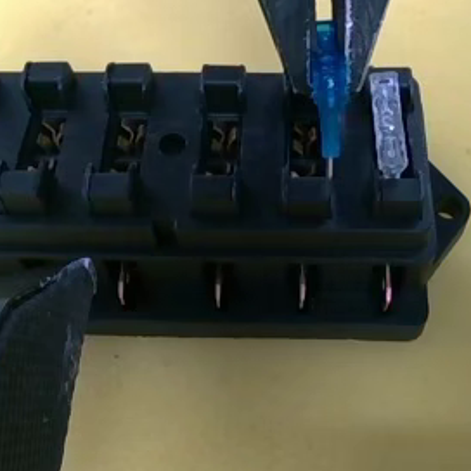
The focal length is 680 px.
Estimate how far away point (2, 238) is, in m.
0.112
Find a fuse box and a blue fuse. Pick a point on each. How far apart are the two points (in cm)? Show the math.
Fuse box: at (184, 186), depth ≈ 11.2 cm
Blue fuse: at (328, 90), depth ≈ 10.1 cm
Gap across the image ≈ 2.6 cm
Depth gap = 11.2 - 10.1 = 1.1 cm
Total distance = √(gap across the image² + depth gap²) = √(2.6² + 1.1²) = 2.8 cm
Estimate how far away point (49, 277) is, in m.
0.087
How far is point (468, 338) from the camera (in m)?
0.122
